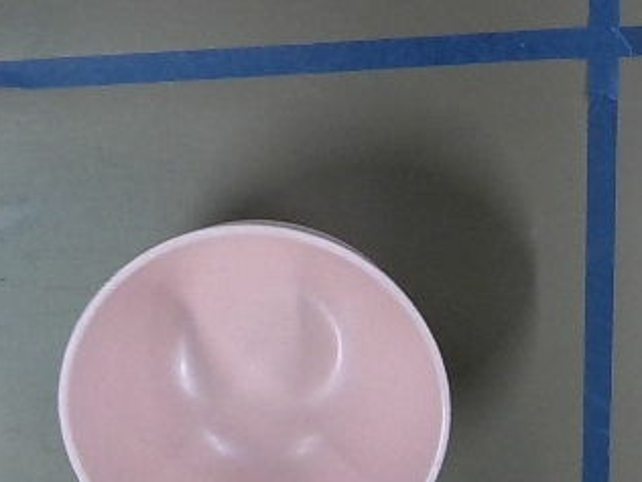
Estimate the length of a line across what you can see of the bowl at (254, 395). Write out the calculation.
Real span ≈ 12.2 cm
Opposite edges: (59, 403), (450, 403)
Apparent span = 450 - 59 = 391 px
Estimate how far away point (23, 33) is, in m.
0.317
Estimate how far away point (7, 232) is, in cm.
33.7
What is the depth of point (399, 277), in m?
0.339
